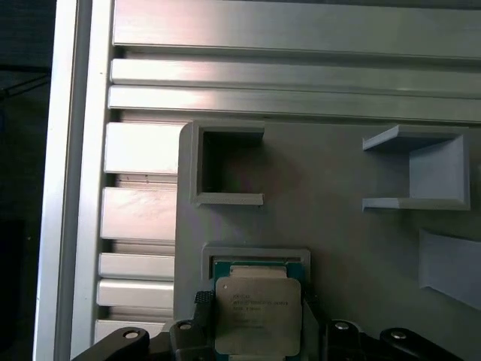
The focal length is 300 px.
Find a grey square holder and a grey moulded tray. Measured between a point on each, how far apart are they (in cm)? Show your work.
Grey square holder: pixel (216, 139), depth ≈ 15.6 cm
Grey moulded tray: pixel (437, 150), depth ≈ 14.9 cm
Offset across the image ≈ 11.2 cm
Depth offset = 15.6 − 14.9 = 0.7 cm
Total distance = √(offset across the image² + depth offset²) = √(11.2² + 0.7²) = 11.2 cm
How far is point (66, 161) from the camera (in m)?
0.182
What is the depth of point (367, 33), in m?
0.184
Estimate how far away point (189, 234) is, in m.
0.172
